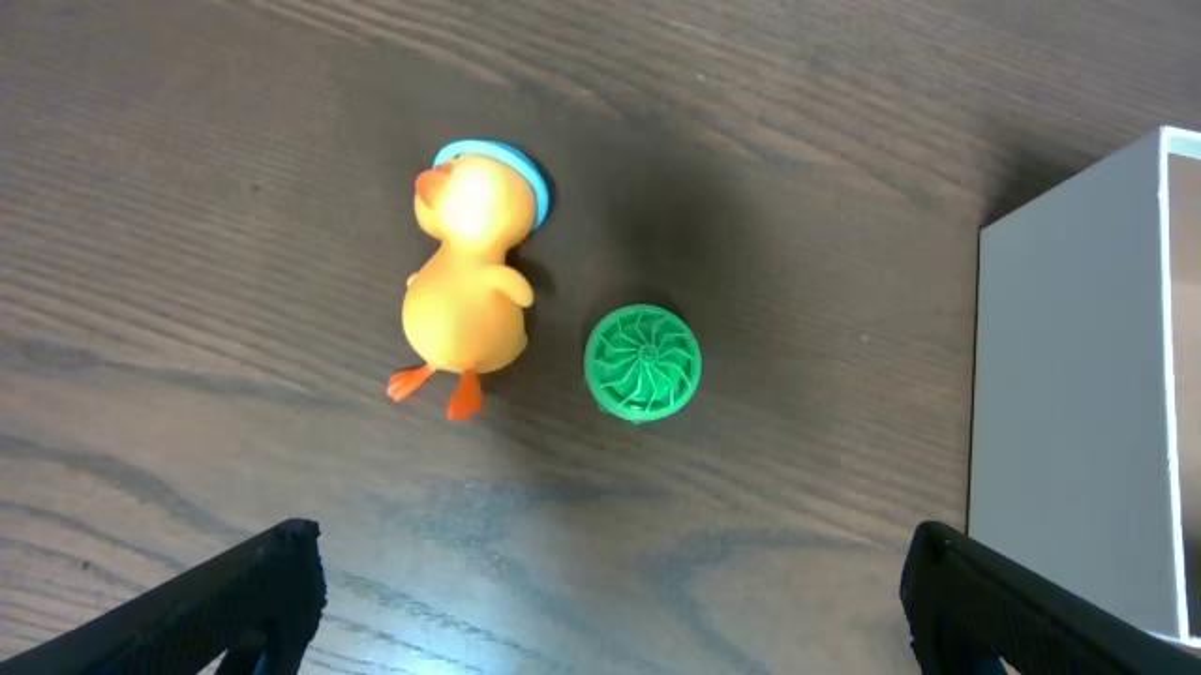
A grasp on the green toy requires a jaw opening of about 5.1 centimetres.
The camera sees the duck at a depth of 25.5 centimetres.
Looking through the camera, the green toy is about 26.5 centimetres away.
